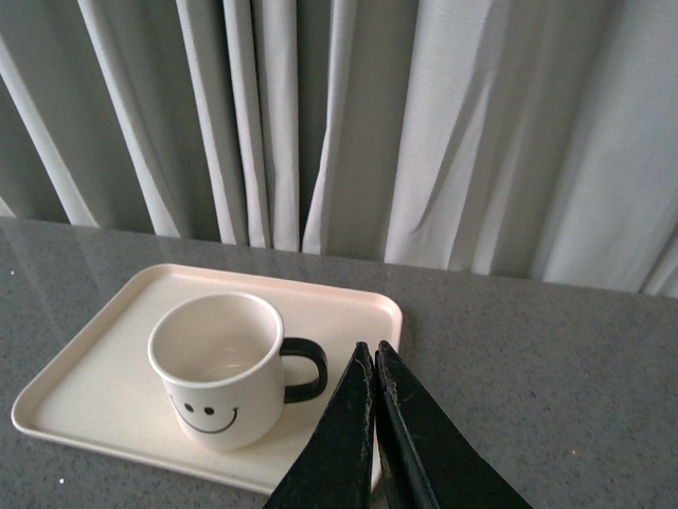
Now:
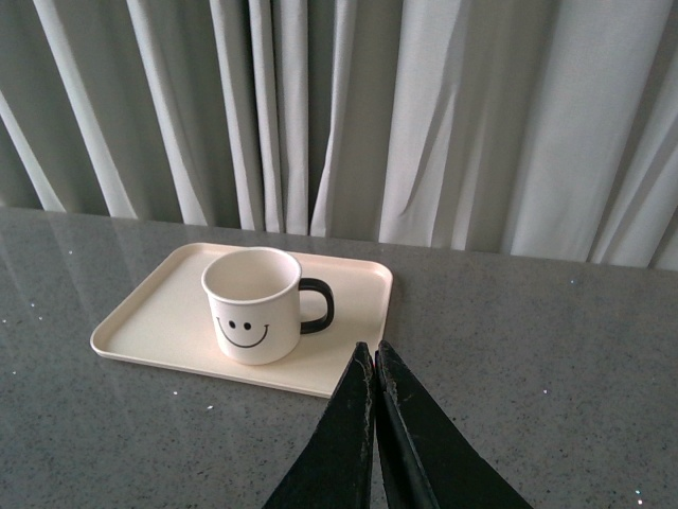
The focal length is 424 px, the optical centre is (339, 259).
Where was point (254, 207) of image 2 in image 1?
[235, 217]
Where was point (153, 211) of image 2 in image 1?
[117, 218]
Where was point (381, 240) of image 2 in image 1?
[388, 260]
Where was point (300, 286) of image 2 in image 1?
[282, 351]
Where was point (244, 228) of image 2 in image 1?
[223, 242]
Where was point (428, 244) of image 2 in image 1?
[444, 266]
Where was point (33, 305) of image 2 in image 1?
out of view
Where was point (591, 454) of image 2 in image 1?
out of view
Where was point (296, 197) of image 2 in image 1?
[284, 208]
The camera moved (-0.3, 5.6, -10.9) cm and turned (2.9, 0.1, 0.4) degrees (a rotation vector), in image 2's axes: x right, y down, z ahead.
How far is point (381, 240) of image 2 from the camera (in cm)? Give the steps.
In image 1: (388, 260)
Lens distortion: small
Corrected for the turn = (388, 260) rotated by (-2.9, -0.1, -0.4) degrees = (387, 281)
Shift in y = 281 - 240 = 41 px
Pixels from centre = 281 - 259 = 22 px
Depth = (focal length · move down - pixels from centre · move ahead) / shift = (424 · 5.6 - 22 · (-10.9)) / 41 = (2374.4 - (-239.8)) / 41 = 2614.2 / 41 = 63.8 cm
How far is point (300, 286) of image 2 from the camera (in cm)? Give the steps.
In image 1: (282, 351)
Lens distortion: small
Corrected for the turn = (282, 351) rotated by (-2.9, -0.1, -0.4) degrees = (281, 374)
Shift in y = 374 - 286 = 88 px
Pixels from centre = 374 - 259 = 115 px
Depth = (focal length · move down - pixels from centre · move ahead) / shift = (424 · 5.6 - 115 · (-10.9)) / 88 = (2374.4 - (-1253.5)) / 88 = 3627.9 / 88 = 41.2 cm
